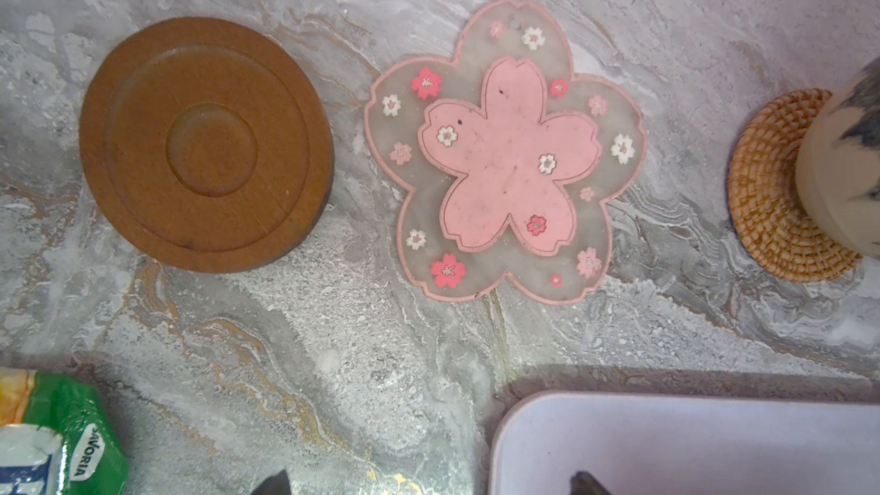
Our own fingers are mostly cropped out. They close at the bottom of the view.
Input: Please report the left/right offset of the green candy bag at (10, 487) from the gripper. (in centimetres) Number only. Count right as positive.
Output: -17.6
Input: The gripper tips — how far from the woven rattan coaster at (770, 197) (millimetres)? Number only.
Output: 253
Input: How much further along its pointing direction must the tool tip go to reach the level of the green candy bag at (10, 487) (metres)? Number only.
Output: 0.035
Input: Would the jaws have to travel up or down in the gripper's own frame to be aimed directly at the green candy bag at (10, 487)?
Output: down
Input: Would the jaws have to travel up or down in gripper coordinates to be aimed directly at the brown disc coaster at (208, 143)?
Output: up
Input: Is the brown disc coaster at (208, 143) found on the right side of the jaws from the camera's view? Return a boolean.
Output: false
